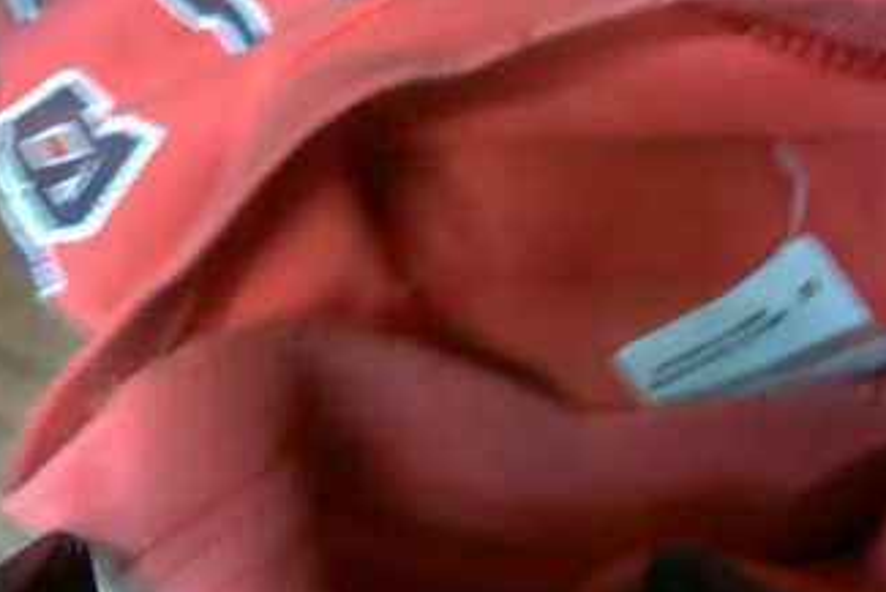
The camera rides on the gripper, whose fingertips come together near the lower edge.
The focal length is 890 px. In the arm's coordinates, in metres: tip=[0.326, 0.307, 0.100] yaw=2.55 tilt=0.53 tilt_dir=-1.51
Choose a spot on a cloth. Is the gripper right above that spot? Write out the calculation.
Cloth: pixel (423, 45)
Where the gripper would land: (457, 486)
Offset right in the image: about -0.001 m
Offset up in the image: about 0.063 m
Image right, in the arm's axes = (cos(yaw), sin(yaw)) = (cos(2.55), sin(2.55)) = (-0.830, 0.558)
Image up, in the arm's axes = (-sin(yaw), cos(yaw)) = (-0.558, -0.830)
Move = offset right * image right + offset up * image up = -0.001 * (-0.830, 0.558) + 0.063 * (-0.558, -0.830) = (-0.034, -0.053) m
Target = tip + move = (0.326, 0.307) + (-0.034, -0.053) = (0.292, 0.254) m
Length of the move = sqrt((-0.034)^2 + (-0.053)^2) = 0.063 m
Lined up (within 0.02 m)? 0.063 >= 0.02, so no
